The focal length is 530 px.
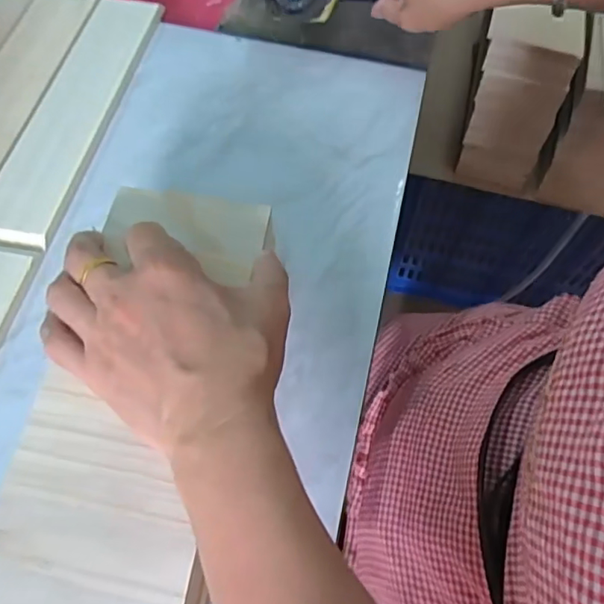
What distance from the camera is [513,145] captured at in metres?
0.70

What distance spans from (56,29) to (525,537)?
0.54 m

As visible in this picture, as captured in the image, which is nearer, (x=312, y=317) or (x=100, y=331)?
(x=100, y=331)

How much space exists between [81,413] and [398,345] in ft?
0.84

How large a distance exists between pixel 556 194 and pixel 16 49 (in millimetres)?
661

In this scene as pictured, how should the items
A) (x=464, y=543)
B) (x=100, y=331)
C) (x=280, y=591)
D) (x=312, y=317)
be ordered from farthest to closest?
(x=312, y=317) → (x=464, y=543) → (x=100, y=331) → (x=280, y=591)

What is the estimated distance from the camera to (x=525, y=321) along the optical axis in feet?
1.26

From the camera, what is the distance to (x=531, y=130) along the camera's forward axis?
0.67m

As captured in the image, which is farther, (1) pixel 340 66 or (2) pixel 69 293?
(1) pixel 340 66

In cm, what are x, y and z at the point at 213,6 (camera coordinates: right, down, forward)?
(-9.1, -30.6, 54.2)

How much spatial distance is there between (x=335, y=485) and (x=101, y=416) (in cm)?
14.4

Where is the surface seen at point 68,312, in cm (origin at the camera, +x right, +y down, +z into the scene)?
(-12.0, 0.5, 28.4)

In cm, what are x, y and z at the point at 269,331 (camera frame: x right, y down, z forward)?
(-1.6, 1.4, 26.9)

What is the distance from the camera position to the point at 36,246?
40.0 centimetres

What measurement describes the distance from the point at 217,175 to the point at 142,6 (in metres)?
0.21

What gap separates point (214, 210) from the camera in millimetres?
343

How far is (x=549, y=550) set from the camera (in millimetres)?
165

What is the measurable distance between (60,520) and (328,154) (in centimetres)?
32.2

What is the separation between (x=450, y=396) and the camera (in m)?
0.36

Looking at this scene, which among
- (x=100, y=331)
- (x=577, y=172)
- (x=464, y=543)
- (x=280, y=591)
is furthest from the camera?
(x=577, y=172)

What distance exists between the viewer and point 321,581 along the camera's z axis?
0.674ft

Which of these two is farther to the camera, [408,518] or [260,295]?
[408,518]

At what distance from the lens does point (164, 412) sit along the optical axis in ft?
0.83
